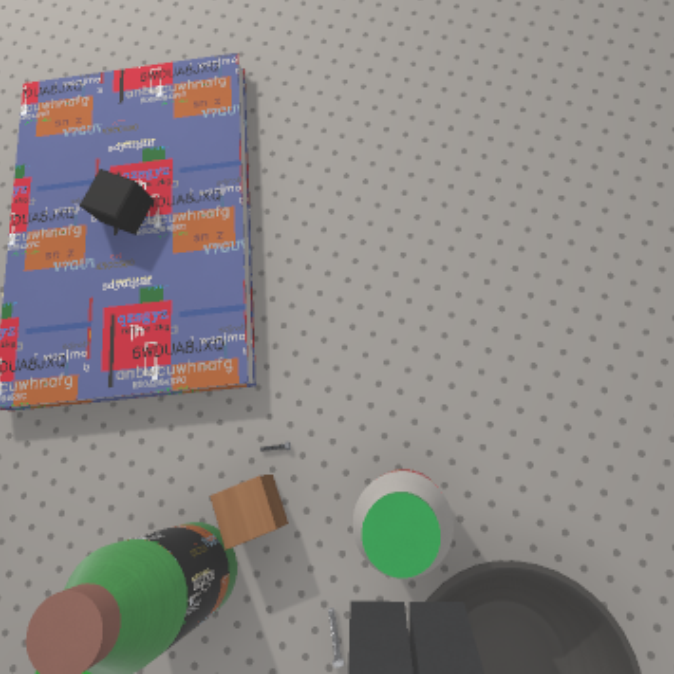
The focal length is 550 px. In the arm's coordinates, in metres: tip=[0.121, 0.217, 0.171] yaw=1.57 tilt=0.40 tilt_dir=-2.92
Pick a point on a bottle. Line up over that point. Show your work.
Bottle: pixel (403, 524)
Where the gripper would land: (409, 552)
Offset right in the image ≈ -0.002 m
Offset up in the image ≈ 0.009 m
Image right, in the arm's axes = (cos(yaw), sin(yaw)) = (cos(1.57), sin(1.57)) = (0.001, 1.000)
Image up, in the arm's axes = (-sin(yaw), cos(yaw)) = (-1.000, 0.001)
Move = offset right × image right + offset up × image up = -0.002 × (0.001, 1.000) + 0.009 × (-1.000, 0.001) = (-0.009, -0.002) m
Goal = tip + move = (0.121, 0.217) + (-0.009, -0.002) = (0.112, 0.215) m
Distance to move = √((-0.009)² + (-0.002)²) = 0.009 m
Lined up to begin with (within 0.02 m)? 0.009 < 0.02, so yes
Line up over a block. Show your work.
Block: pixel (249, 509)
Where the gripper would land: (409, 552)
Offset right in the image ≈ -0.088 m
Offset up in the image ≈ 0.007 m
Image right, in the arm's axes = (cos(yaw), sin(yaw)) = (cos(1.57), sin(1.57)) = (0.001, 1.000)
Image up, in the arm's axes = (-sin(yaw), cos(yaw)) = (-1.000, 0.001)
Move = offset right × image right + offset up × image up = -0.088 × (0.001, 1.000) + 0.007 × (-1.000, 0.001) = (-0.007, -0.088) m
Goal = tip + move = (0.121, 0.217) + (-0.007, -0.088) = (0.114, 0.129) m
Distance to move = √((-0.007)² + (-0.088)²) = 0.088 m
Lined up to begin with (within 0.02 m)? 0.088 ≥ 0.02, so no
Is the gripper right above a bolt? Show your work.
Bolt: pixel (335, 640)
Where the gripper would land: (409, 552)
Offset right in the image ≈ -0.043 m
Offset up in the image ≈ -0.063 m
Image right, in the arm's axes = (cos(yaw), sin(yaw)) = (cos(1.57), sin(1.57)) = (0.001, 1.000)
Image up, in the arm's axes = (-sin(yaw), cos(yaw)) = (-1.000, 0.001)
Move = offset right × image right + offset up × image up = -0.043 × (0.001, 1.000) + (-0.063) × (-1.000, 0.001) = (0.063, -0.043) m
Goal = tip + move = (0.121, 0.217) + (0.063, -0.043) = (0.184, 0.174) m
Distance to move = √(0.063² + (-0.043)²) = 0.076 m
Lined up (within 0.02 m)? 0.076 ≥ 0.02, so no
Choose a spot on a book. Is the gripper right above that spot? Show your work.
Book: pixel (112, 280)
Where the gripper would land: (409, 552)
Offset right in the image ≈ -0.191 m
Offset up in the image ≈ 0.147 m
Image right, in the arm's axes = (cos(yaw), sin(yaw)) = (cos(1.57), sin(1.57)) = (0.001, 1.000)
Image up, in the arm's axes = (-sin(yaw), cos(yaw)) = (-1.000, 0.001)
Move = offset right × image right + offset up × image up = -0.191 × (0.001, 1.000) + 0.147 × (-1.000, 0.001) = (-0.147, -0.191) m
Goal = tip + move = (0.121, 0.217) + (-0.147, -0.191) = (-0.026, 0.026) m
Distance to move = √((-0.147)² + (-0.191)²) = 0.241 m
Lined up (within 0.02 m)? 0.241 ≥ 0.02, so no
